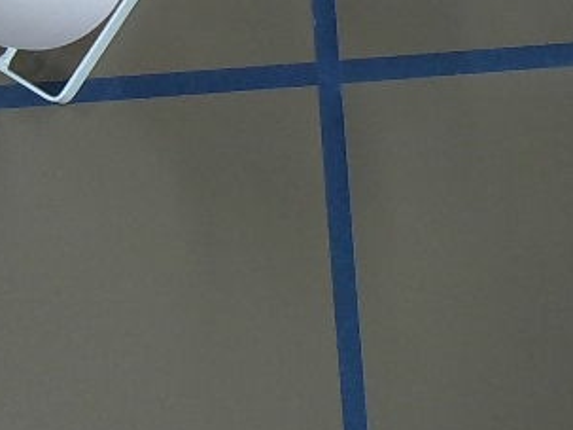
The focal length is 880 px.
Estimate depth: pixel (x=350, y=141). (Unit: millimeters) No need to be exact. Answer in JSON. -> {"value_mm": 367}
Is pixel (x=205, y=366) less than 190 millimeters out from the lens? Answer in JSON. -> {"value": false}
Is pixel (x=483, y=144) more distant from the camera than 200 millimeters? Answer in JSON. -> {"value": true}
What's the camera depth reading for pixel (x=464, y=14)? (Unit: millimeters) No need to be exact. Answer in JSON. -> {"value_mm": 363}
